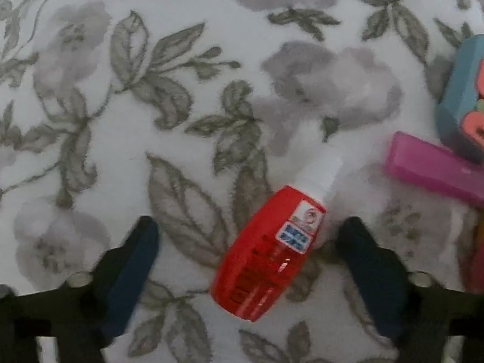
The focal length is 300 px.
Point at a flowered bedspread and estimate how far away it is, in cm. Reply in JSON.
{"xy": [180, 20], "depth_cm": 15.1}
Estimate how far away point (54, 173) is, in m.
0.135
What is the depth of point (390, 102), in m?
0.131
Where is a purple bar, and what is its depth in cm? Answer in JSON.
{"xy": [415, 161], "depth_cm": 11.4}
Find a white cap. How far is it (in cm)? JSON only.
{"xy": [316, 178], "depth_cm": 11.2}
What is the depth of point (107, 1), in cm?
16.2
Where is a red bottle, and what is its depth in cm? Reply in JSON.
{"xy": [268, 252], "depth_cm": 10.0}
